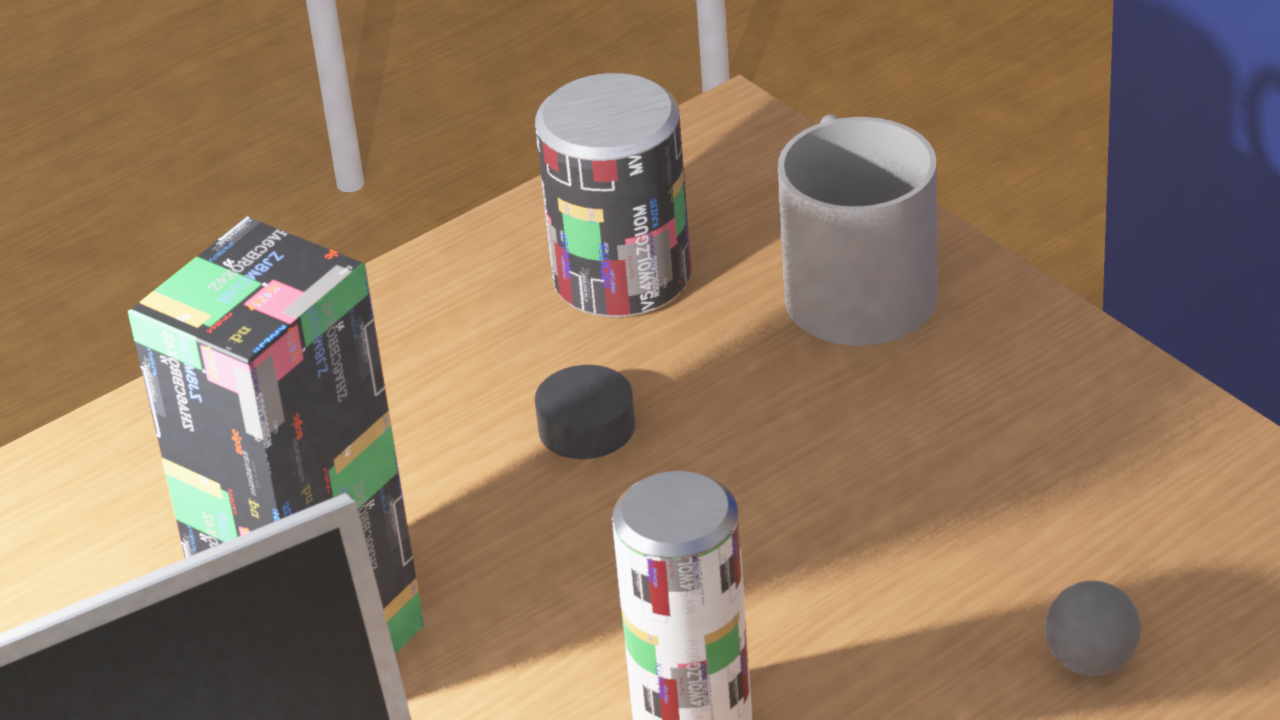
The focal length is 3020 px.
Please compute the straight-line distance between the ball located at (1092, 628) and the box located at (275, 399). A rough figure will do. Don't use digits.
thirty-seven centimetres

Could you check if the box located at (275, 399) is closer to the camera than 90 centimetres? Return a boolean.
false

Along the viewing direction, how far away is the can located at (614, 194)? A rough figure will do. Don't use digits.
one hundred fifty-three centimetres

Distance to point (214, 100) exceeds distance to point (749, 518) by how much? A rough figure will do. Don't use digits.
one hundred seventy-four centimetres

